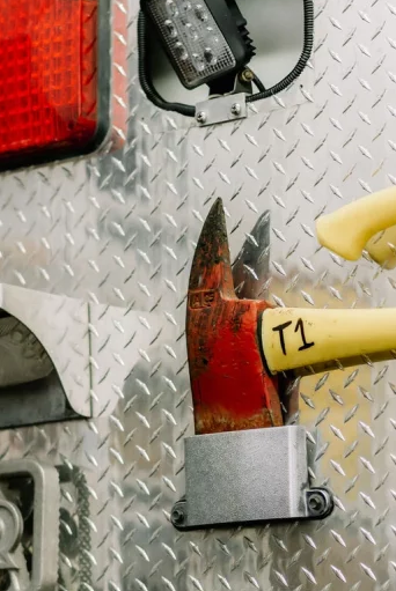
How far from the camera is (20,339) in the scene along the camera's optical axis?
2765 millimetres

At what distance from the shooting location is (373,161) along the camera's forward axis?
2.55 metres

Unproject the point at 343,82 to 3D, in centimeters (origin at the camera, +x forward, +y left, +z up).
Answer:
(262, -24, 35)

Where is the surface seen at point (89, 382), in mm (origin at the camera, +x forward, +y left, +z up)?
(2749, 187, -150)

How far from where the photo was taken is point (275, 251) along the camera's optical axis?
262 centimetres

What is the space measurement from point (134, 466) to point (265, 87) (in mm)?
686

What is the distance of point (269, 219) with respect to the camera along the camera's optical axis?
2635 mm

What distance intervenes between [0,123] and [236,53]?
48cm

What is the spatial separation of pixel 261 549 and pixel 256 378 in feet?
0.90

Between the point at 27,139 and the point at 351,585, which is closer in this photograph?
the point at 351,585

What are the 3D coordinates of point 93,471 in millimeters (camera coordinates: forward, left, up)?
(2714, 179, -301)

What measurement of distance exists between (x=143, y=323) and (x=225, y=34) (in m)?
0.51

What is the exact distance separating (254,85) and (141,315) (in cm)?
44

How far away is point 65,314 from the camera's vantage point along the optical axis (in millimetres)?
2737

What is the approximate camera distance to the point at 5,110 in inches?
114

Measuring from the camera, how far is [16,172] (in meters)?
2.95

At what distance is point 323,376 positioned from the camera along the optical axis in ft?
8.26

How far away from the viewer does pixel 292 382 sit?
8.35 ft

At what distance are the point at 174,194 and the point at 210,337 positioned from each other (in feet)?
1.00
